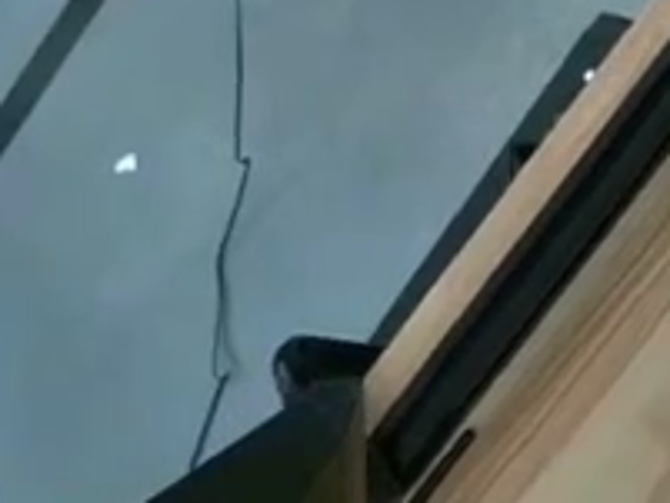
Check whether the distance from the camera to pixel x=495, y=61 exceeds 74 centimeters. yes
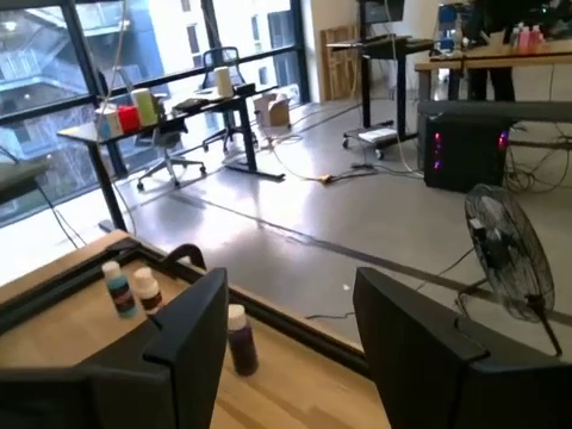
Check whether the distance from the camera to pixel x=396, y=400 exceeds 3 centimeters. yes
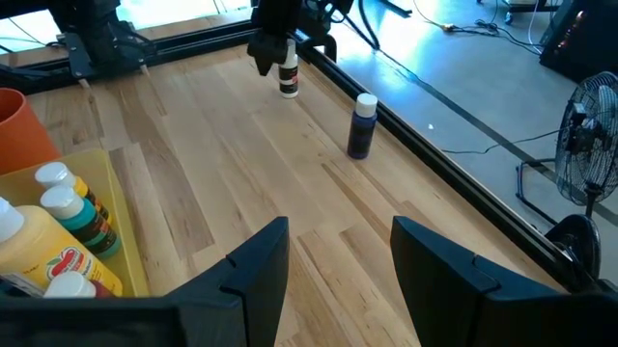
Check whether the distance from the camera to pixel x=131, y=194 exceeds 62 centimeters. no
